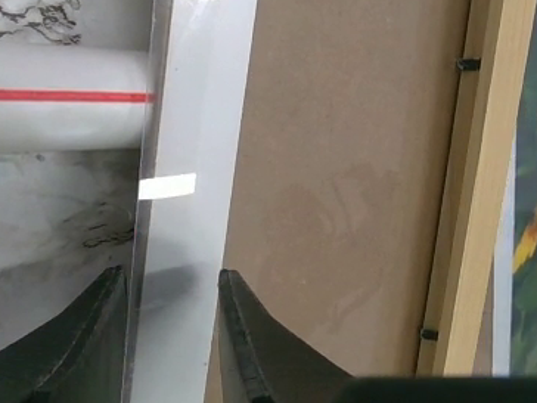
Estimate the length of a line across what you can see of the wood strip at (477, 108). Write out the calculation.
Actual span ≈ 2.1 cm
Edges: (456, 105), (514, 115)
Span in pixels = sqrt((514 - 456)^2 + (115 - 105)^2) = 59 px
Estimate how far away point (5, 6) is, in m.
0.143
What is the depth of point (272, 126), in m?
0.157
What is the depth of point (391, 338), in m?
0.214
